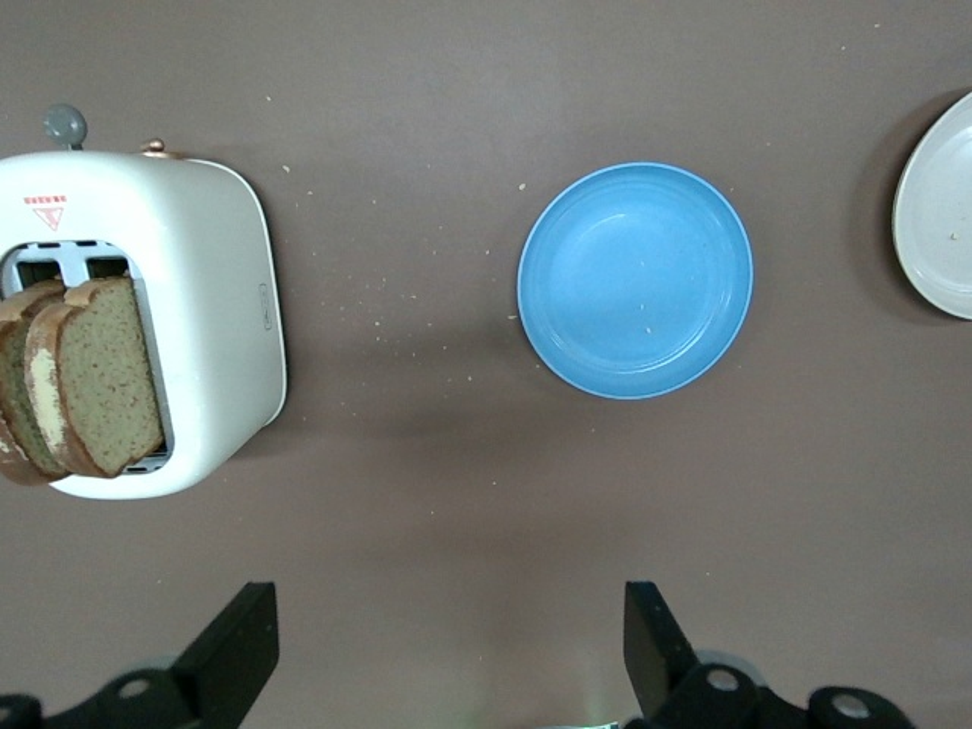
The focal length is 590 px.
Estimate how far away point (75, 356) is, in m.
0.31
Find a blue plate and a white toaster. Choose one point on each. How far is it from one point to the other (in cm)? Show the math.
Blue plate: pixel (635, 281), depth ≈ 51.1 cm
White toaster: pixel (213, 289), depth ≈ 38.9 cm
Offset in the image plane ≈ 31.0 cm
Depth offset = 51.1 - 38.9 = 12.2 cm
Straight-line distance = √(offset in the image plane² + depth offset²) = √(31.0² + 12.2²) = 33.3 cm
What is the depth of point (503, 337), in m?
0.53
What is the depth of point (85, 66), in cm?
46.2
